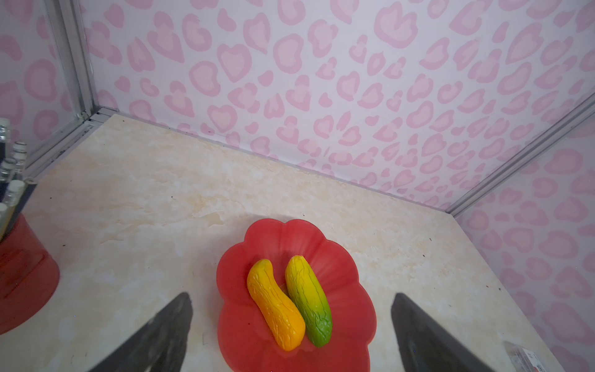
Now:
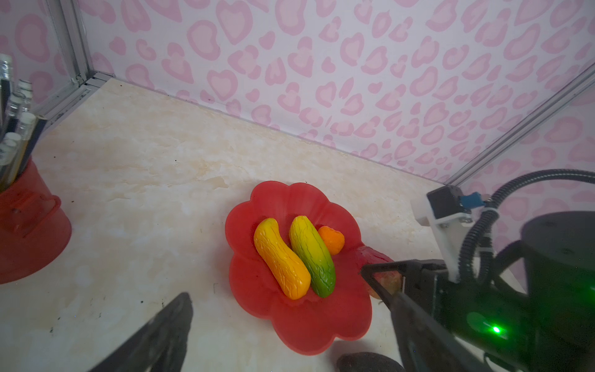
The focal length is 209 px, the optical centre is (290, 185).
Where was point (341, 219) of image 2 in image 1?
[338, 257]
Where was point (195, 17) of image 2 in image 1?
[197, 58]
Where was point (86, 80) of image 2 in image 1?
[91, 115]
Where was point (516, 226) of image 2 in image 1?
[522, 258]
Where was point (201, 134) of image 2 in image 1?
[199, 168]
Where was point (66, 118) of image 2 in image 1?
[66, 156]
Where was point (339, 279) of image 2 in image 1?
[335, 325]
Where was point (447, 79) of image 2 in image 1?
[443, 113]
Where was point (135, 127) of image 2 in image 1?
[134, 163]
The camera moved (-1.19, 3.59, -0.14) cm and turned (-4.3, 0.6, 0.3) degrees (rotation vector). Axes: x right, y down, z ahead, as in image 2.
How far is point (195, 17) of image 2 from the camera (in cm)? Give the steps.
In image 1: (197, 58)
Lens distortion: small, but non-square pixels can throw off triangulation
Estimated depth ≈ 42.9 cm
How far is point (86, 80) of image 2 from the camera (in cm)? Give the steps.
In image 1: (91, 115)
Lens distortion: small, but non-square pixels can throw off triangulation
Estimated depth ≈ 46.4 cm
